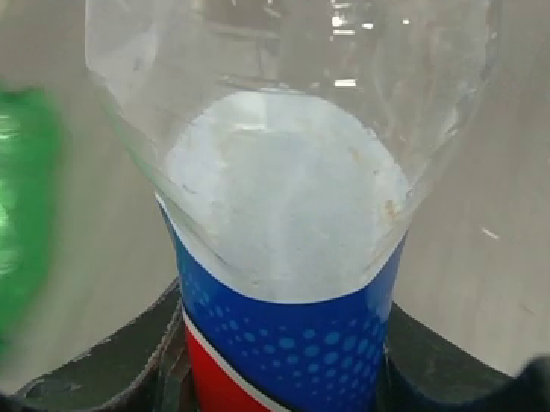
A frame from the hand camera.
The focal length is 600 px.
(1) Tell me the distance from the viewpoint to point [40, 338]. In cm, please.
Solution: Maybe 32.5 centimetres.
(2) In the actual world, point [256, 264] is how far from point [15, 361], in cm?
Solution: It's about 29.7 centimetres.
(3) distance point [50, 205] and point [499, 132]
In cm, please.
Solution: They're about 24.8 centimetres apart.
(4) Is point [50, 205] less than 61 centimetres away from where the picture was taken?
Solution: yes
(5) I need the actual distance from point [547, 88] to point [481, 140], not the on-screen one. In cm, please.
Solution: My estimate is 4.6 centimetres.
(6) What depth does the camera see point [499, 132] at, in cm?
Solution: Estimated at 30.8 centimetres.
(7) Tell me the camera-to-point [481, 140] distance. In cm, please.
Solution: 30.9 centimetres, roughly.
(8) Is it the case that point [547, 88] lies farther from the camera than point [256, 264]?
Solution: yes
